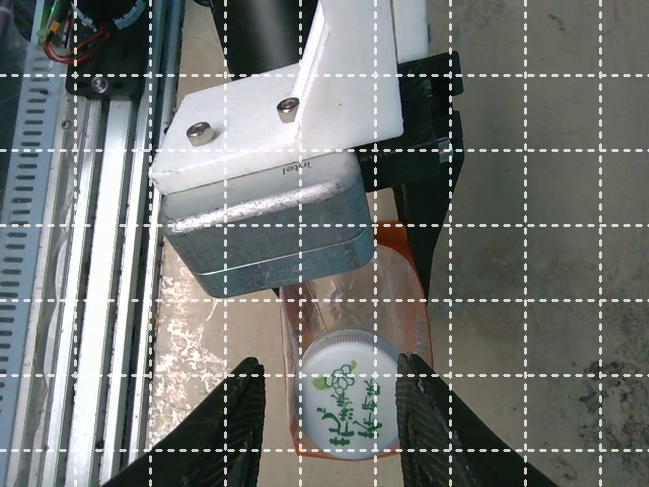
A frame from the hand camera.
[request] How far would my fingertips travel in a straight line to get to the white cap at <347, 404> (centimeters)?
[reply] 0.9
